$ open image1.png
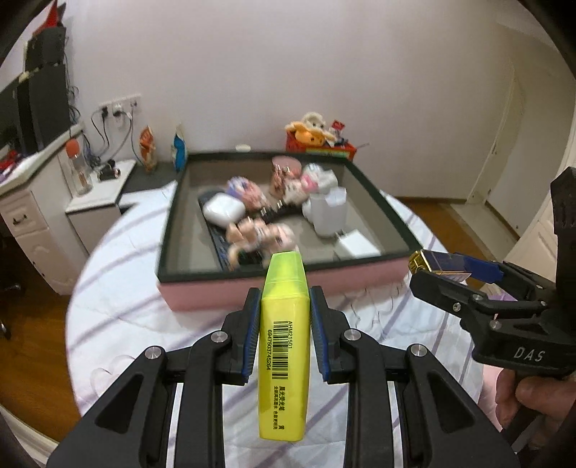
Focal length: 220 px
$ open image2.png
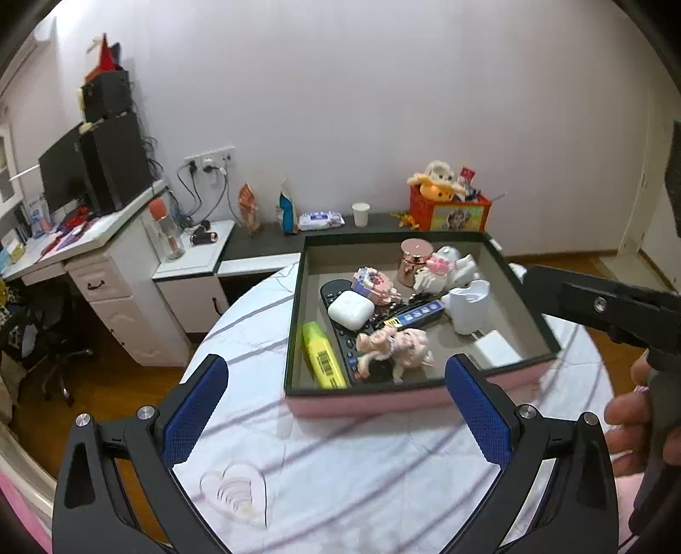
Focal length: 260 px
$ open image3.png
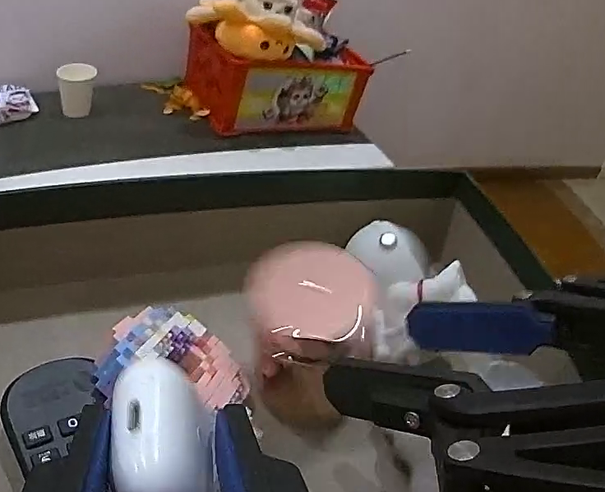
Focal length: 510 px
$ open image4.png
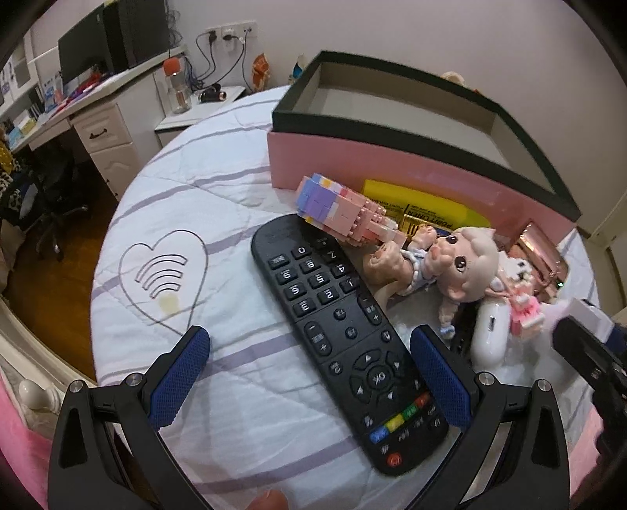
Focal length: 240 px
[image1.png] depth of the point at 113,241 9.3 in.
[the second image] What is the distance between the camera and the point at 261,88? 32.5 in.
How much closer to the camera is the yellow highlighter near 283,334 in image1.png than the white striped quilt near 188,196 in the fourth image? 2.5 in.
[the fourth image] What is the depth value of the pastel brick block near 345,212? 4.2 in.
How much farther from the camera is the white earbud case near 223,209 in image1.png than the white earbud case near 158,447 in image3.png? 6.1 in.
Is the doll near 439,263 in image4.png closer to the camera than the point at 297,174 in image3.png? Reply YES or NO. YES.
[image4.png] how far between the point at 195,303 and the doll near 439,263 4.9 in.
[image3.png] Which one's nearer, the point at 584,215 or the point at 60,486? The point at 60,486.
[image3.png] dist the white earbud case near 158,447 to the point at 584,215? 106.7 in.
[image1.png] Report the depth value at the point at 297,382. 3.3 in.
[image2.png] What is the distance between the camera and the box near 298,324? 10.7 in.
